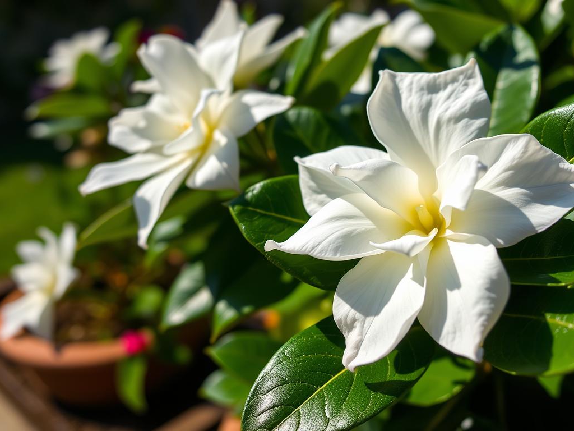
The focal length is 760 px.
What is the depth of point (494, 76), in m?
0.283
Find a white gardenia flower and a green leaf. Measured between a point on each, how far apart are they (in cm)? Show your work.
White gardenia flower: at (427, 214), depth ≈ 23.2 cm
Green leaf: at (562, 325), depth ≈ 21.6 cm
Offset across the image ≈ 4.9 cm
Depth offset = 23.2 − 21.6 = 1.6 cm
Straight-line distance = √(offset across the image² + depth offset²) = √(4.9² + 1.6²) = 5.2 cm
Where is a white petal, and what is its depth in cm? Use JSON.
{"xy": [521, 188], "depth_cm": 21.3}
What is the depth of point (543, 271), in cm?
22.5
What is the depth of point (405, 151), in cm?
23.2
